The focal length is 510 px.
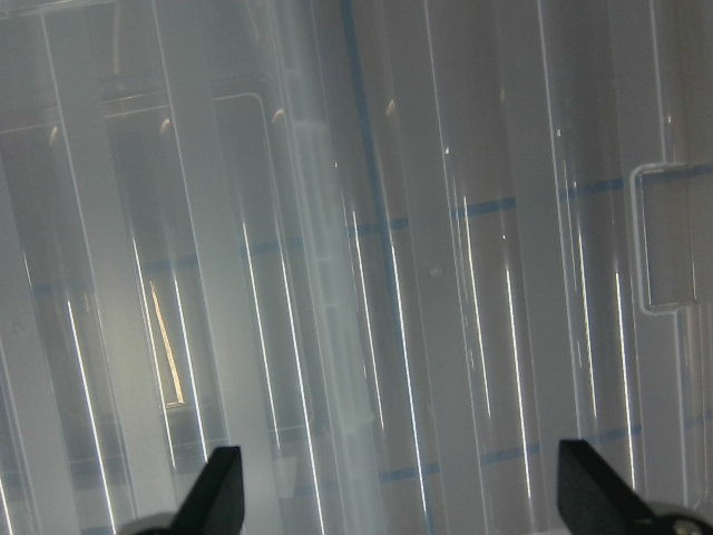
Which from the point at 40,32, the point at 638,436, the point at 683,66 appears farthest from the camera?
the point at 638,436

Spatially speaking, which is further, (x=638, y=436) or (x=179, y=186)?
(x=638, y=436)

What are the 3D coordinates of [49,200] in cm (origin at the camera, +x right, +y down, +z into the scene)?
(-27.7, -5.7, 45.3)

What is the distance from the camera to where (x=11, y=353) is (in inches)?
18.46

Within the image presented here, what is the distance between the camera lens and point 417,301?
18.98 inches

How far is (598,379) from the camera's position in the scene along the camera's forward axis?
499mm

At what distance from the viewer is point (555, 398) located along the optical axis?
49.9cm

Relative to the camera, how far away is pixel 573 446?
0.454ft

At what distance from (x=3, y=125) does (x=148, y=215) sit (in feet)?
0.475

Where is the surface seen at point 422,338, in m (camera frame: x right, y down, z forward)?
(0.056, 0.070, 0.486)

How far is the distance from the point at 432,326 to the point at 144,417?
0.927 feet

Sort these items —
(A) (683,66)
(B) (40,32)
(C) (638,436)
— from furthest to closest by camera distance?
1. (C) (638,436)
2. (A) (683,66)
3. (B) (40,32)

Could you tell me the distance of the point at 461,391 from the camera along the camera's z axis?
493 mm

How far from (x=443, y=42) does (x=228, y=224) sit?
0.251 metres

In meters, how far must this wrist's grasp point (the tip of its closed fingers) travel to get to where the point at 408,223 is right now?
0.331

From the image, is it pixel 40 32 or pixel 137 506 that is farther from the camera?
pixel 137 506

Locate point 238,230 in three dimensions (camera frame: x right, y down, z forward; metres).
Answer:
(-0.112, -0.031, 0.464)

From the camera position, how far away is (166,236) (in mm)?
462

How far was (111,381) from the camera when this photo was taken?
18.65 inches

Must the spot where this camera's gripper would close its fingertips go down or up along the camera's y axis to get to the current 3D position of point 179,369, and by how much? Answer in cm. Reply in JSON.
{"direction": "down", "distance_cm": 3.7}

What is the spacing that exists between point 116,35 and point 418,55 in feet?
0.860

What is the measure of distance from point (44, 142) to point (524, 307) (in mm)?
457

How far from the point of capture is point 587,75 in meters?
0.467

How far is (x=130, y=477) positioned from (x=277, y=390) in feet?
0.533

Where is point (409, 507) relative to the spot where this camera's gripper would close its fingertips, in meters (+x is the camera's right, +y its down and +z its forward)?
(0.034, 0.178, 0.344)

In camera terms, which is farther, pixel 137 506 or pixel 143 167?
pixel 137 506

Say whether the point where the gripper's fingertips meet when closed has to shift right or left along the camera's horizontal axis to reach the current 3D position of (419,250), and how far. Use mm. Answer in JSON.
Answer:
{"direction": "right", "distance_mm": 41}
